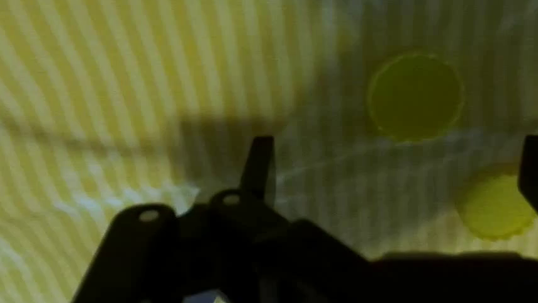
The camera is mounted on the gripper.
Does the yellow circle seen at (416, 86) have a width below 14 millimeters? no
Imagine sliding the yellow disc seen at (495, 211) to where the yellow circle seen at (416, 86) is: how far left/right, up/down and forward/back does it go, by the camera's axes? left by 37 millimeters, up by 47 millimeters, back by 31 millimeters
